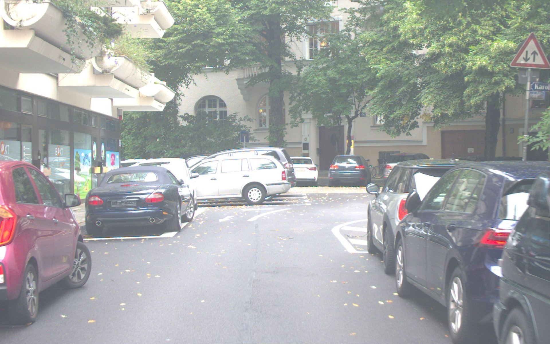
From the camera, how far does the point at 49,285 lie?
933 centimetres

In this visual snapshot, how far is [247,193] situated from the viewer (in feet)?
93.9

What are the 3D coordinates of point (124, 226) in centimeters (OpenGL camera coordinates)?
(-278, -108, -1831)

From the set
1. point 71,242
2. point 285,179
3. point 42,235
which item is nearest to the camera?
point 42,235

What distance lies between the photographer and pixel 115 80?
25.1m

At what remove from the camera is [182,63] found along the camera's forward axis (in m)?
44.6

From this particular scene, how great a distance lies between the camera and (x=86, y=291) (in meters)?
11.0

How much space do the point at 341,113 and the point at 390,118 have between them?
1138 cm

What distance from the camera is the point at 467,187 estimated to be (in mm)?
8554

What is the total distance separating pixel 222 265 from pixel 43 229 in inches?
192

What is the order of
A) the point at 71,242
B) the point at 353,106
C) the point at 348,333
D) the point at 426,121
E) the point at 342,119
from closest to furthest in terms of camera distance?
the point at 348,333
the point at 71,242
the point at 426,121
the point at 353,106
the point at 342,119

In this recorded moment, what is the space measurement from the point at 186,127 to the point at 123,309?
42410 millimetres

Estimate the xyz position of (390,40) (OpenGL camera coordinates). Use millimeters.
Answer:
(5238, 5688, -43817)

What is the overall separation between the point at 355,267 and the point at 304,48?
43.5 meters

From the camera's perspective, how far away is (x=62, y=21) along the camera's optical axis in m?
17.2

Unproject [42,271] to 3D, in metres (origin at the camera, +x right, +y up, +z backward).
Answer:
(-1.98, -0.88, -8.44)

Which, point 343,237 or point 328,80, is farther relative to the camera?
point 328,80

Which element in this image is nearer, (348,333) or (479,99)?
(348,333)

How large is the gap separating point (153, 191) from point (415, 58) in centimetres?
2939

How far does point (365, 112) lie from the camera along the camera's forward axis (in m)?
47.6

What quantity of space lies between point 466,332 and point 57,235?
4225 millimetres

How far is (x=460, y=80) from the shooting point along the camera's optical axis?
40301 millimetres

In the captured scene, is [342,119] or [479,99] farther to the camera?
[342,119]
